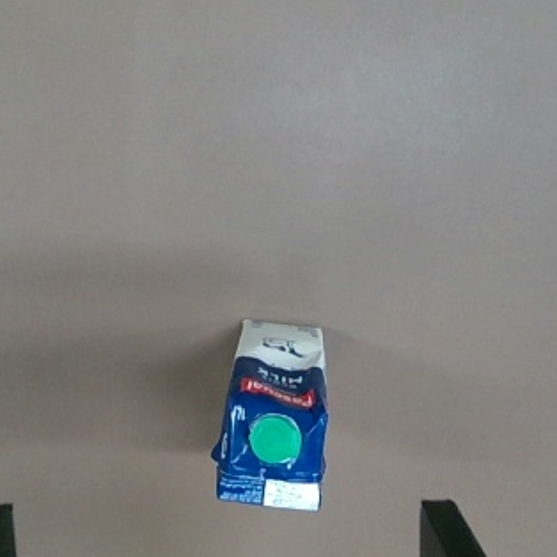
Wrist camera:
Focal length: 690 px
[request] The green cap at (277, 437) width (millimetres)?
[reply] 34
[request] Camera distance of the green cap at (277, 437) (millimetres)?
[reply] 466
